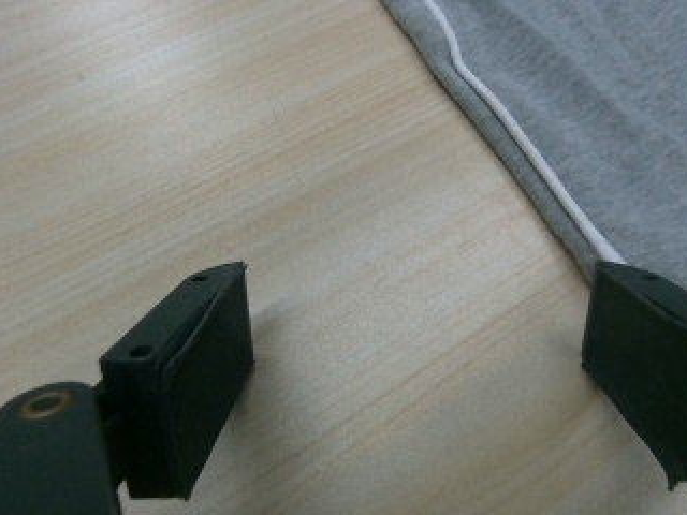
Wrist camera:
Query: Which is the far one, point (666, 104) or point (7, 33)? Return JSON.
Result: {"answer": "point (7, 33)"}
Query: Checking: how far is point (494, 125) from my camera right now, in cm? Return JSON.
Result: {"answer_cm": 13}
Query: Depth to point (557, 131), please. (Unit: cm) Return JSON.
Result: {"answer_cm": 13}
